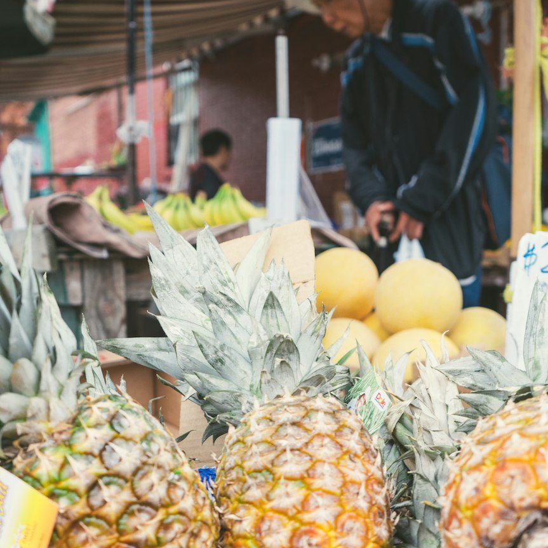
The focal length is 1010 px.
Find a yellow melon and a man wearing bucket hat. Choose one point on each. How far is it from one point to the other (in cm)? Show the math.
Yellow melon: at (418, 296), depth ≈ 183.6 cm
Man wearing bucket hat: at (404, 103), depth ≈ 242.5 cm
Offset in the image plane ≈ 48.7 cm
Depth offset = 242.5 - 183.6 = 58.9 cm
Distance = sqrt(offset in the image plane^2 + depth offset^2) = sqrt(48.7^2 + 58.9^2) = 76.4 cm
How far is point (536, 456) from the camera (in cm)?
108.8
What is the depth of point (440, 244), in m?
2.359
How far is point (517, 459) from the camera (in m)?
1.093
